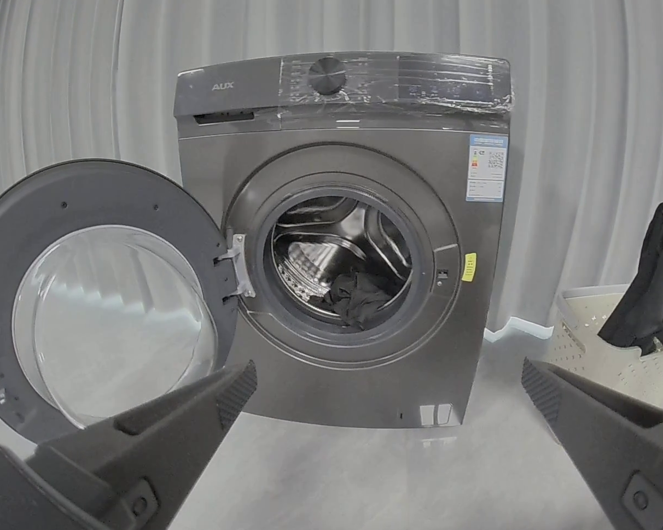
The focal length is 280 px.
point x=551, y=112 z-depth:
65.2 centimeters
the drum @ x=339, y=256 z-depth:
83.7 centimeters
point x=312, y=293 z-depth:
87.1 centimeters
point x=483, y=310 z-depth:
50.4 centimeters
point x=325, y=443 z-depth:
68.9 centimeters
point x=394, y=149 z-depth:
41.3 centimeters
